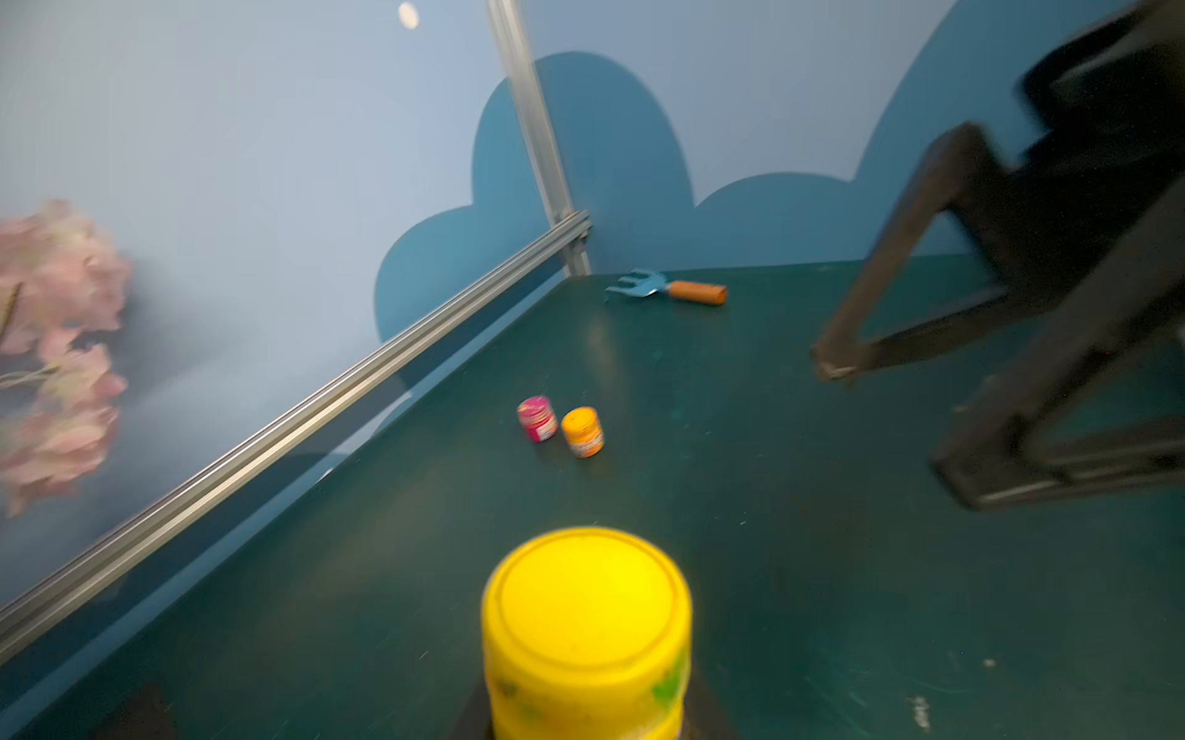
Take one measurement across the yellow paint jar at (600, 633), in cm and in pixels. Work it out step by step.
True span ≈ 3.2 cm
Opposite edges: (482, 633), (690, 633)
Span in the image = 690 − 482 = 208 px
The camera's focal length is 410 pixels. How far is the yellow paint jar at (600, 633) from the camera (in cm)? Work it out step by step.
Depth = focal length × true span / span in the image = 410 × 3.2 / 208 = 6.3 cm
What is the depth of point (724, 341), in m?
0.463
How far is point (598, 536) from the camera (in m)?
0.078
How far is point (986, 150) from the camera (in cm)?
12.7
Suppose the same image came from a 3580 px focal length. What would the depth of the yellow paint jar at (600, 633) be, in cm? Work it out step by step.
Depth = focal length × true span / span in the image = 3580 × 3.2 / 208 = 55.1 cm
